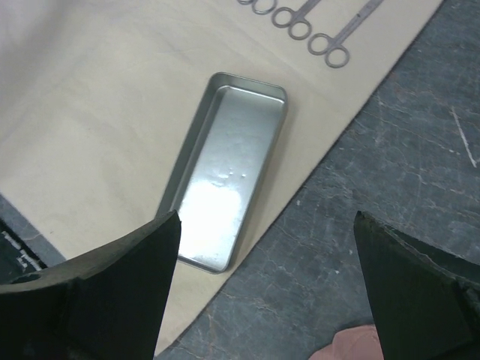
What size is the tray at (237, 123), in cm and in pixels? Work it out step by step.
True size ≈ 21.1 cm
Opposite edges: (184, 261), (253, 80)
Size in the image = √((253 - 184)² + (261 - 80)²) = 194 px
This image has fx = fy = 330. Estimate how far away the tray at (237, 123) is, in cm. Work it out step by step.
Distance from the camera = focal length × true size / size in the image = 330 × 21.1 / 194 = 35.9 cm
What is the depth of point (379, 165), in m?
0.342
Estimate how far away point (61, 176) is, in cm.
36.7
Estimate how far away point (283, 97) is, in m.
0.353
